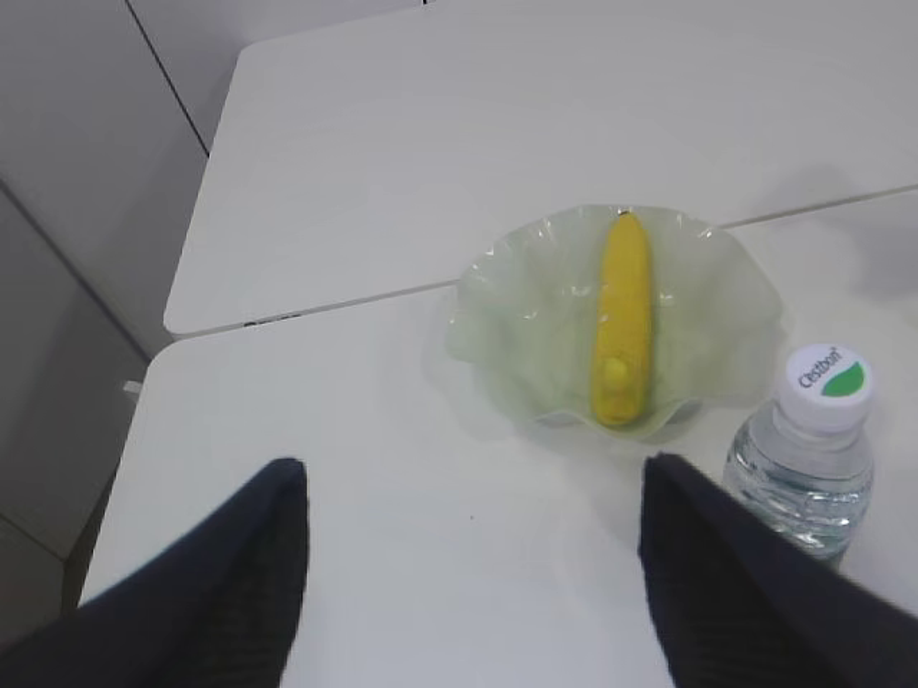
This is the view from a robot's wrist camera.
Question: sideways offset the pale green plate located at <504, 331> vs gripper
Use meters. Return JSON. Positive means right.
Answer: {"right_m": 0.028}

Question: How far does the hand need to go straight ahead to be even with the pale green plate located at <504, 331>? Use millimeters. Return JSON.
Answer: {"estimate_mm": 386}

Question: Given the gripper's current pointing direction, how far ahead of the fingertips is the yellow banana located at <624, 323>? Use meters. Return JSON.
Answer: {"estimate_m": 0.346}

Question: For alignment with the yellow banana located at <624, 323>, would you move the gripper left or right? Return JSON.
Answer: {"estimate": "right"}

